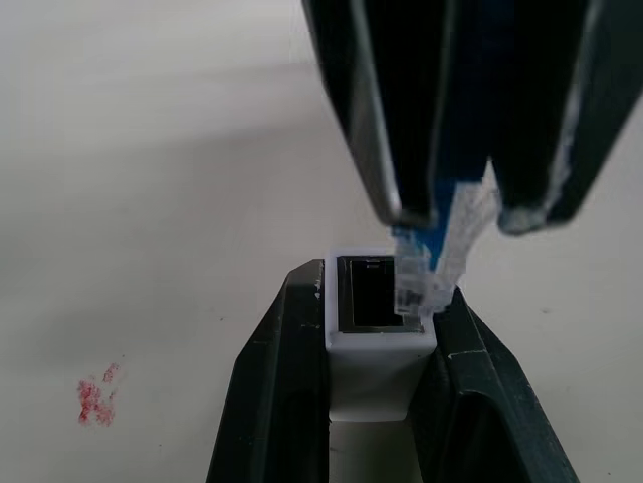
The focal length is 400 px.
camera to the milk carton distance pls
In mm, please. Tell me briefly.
I don't see the milk carton anywhere in the frame.
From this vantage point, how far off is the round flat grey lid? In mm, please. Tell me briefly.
I can't tell, because I don't see any round flat grey lid.
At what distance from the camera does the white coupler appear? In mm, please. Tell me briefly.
Looks like 64 mm.
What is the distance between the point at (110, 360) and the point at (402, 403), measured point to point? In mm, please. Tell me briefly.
Looks like 75 mm.
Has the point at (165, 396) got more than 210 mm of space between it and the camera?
No
